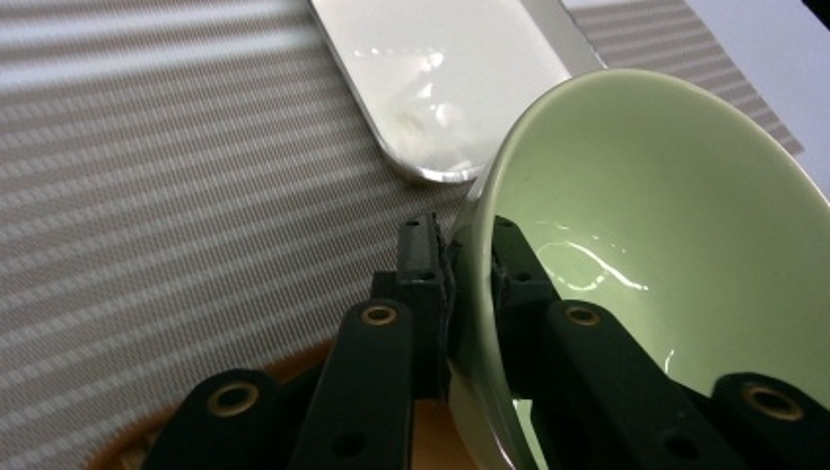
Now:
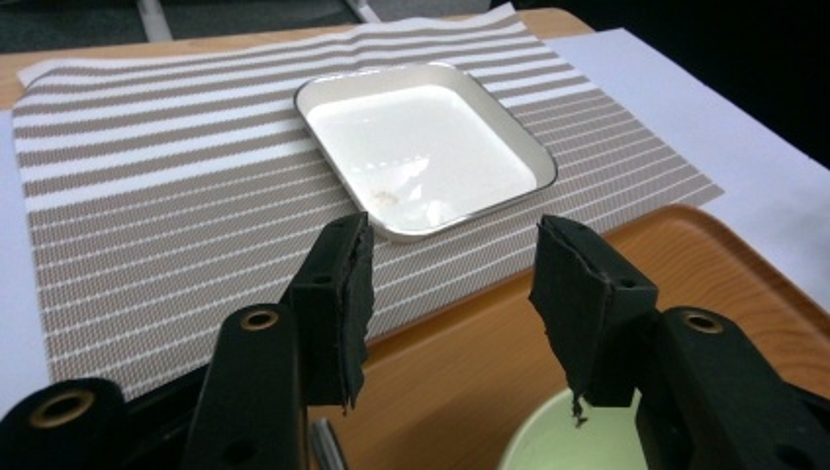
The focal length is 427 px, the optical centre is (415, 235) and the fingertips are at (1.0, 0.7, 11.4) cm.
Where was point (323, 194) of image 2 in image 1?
[330, 105]
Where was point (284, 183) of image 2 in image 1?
[283, 85]
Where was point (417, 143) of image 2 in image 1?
[444, 37]
